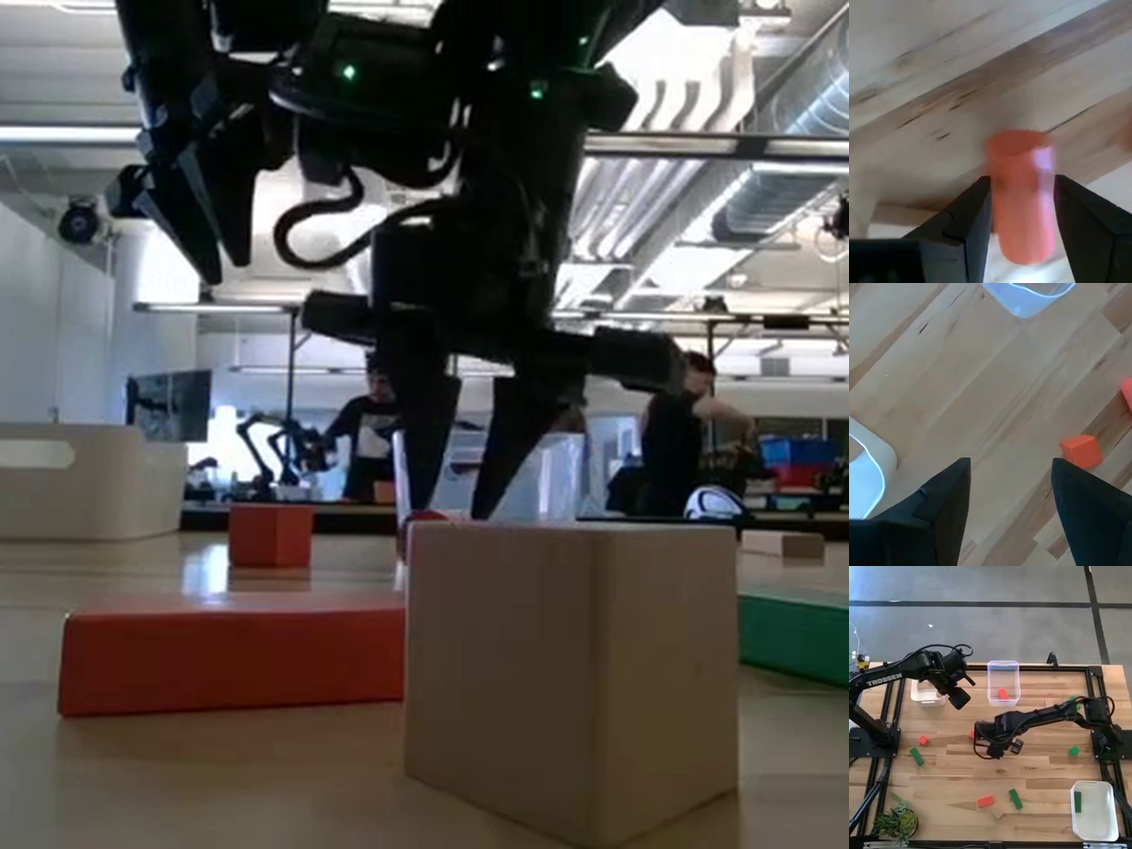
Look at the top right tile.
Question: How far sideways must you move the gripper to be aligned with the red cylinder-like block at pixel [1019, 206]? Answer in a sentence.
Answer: For the fingers to line up with the red cylinder-like block at pixel [1019, 206], the hand should shift 0.2 centimeters to the left.

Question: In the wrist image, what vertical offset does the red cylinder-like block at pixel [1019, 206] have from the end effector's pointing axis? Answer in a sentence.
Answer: To bring the jaws onto the red cylinder-like block at pixel [1019, 206] vertically in the wrist view, the gripper should travel 1.2 centimeters down.

